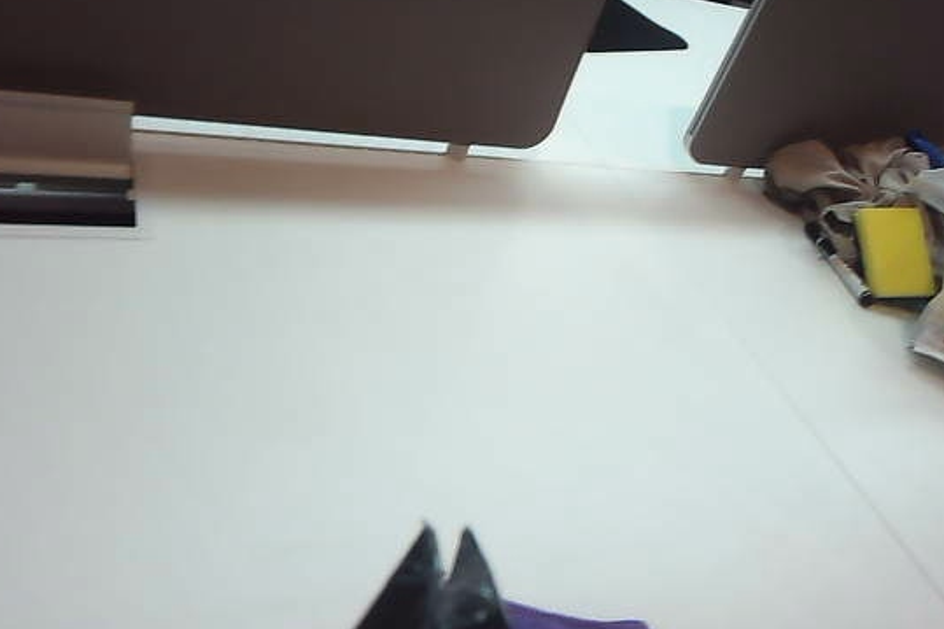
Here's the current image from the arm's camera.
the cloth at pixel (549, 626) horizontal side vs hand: Right.
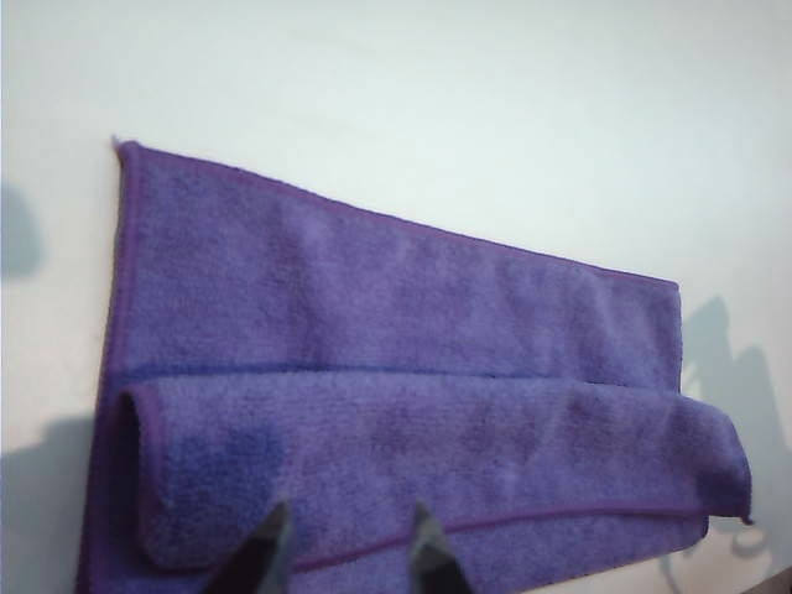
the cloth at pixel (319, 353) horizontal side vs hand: Left.
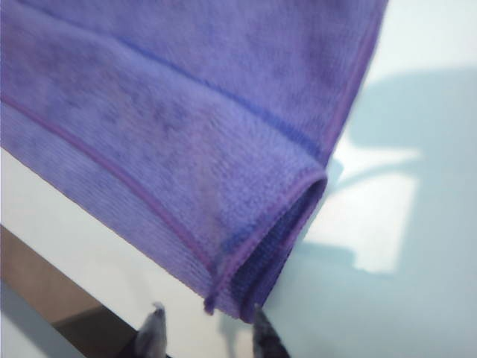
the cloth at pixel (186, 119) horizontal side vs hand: Left.
